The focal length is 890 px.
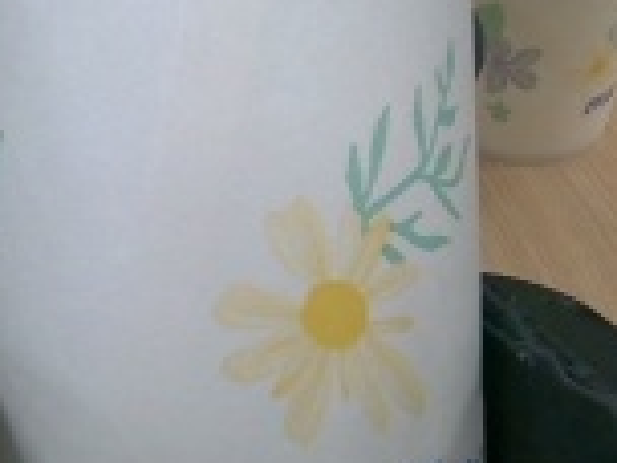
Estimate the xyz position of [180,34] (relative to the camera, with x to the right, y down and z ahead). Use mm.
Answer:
(-11, -17, 75)

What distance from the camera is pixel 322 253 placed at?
0.250ft

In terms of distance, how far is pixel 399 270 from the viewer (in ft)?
0.260

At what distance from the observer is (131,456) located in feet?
0.234

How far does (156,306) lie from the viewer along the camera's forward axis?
0.240ft

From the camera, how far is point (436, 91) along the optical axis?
0.084 m

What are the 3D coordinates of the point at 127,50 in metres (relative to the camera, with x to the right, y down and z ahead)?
(-0.016, -0.015, 0.075)

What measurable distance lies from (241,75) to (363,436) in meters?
0.032

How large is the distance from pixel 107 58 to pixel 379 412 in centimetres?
3.8

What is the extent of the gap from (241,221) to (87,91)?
0.057 ft

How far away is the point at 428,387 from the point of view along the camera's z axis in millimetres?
80

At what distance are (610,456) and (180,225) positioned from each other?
3.8 centimetres

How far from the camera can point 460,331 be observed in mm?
85

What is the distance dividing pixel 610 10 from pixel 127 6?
236 mm

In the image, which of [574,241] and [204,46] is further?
[574,241]

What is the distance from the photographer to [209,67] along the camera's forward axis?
75 millimetres

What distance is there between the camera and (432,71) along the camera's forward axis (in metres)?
0.084

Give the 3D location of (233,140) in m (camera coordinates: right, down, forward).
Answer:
(-0.007, -0.008, 0.075)

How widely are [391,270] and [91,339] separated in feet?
0.087

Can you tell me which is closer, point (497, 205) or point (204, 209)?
point (204, 209)
